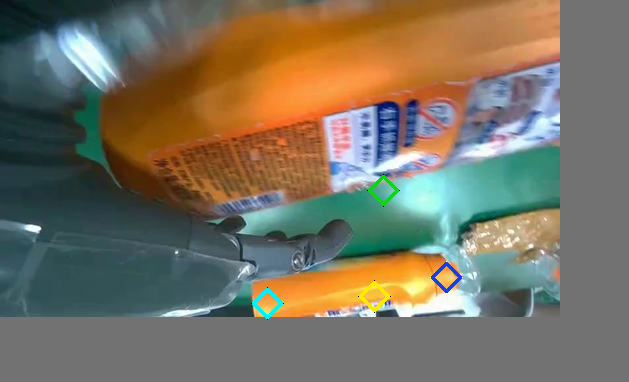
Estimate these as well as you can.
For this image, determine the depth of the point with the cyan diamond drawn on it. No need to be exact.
Estimated at 370 millimetres.
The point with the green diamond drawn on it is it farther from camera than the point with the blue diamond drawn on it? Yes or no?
No.
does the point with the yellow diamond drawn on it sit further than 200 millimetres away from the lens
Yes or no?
Yes.
